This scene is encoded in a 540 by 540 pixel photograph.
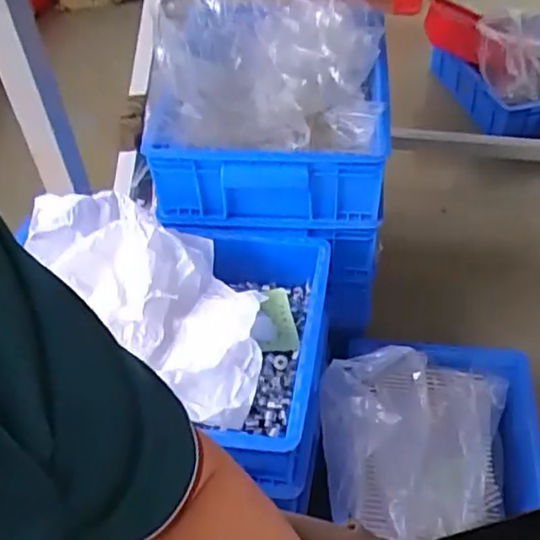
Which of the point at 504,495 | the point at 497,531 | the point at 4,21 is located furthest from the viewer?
the point at 504,495

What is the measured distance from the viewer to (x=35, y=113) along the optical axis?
70.0 cm

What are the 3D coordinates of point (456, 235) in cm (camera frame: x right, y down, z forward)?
(39.9, -7.3, 132.5)

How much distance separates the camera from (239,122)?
2.711ft

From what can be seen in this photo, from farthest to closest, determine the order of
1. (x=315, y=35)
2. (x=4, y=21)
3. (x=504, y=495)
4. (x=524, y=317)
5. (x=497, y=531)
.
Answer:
(x=524, y=317) > (x=315, y=35) > (x=504, y=495) > (x=497, y=531) > (x=4, y=21)

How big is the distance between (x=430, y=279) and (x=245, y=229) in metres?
0.69

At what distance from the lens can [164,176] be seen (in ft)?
2.51

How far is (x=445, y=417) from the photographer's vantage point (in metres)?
0.78

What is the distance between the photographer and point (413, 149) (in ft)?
4.01

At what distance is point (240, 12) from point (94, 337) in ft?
2.37

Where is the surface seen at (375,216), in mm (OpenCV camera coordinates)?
(134, -68, 793)

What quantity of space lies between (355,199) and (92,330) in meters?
0.53

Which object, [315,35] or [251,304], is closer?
[251,304]

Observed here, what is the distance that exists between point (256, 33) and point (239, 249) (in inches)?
12.53

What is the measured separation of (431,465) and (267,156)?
16.60 inches

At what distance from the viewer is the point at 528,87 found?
139.2cm

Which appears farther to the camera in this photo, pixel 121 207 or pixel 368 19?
pixel 368 19

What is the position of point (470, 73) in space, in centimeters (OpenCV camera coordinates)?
(45.0, -43.9, 140.8)

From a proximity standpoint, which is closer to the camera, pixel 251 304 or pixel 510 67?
pixel 251 304

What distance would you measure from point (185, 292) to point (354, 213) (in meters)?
0.24

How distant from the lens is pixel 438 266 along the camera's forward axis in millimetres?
1362

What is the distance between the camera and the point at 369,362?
0.69 meters

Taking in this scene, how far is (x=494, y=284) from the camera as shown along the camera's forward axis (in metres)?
1.36
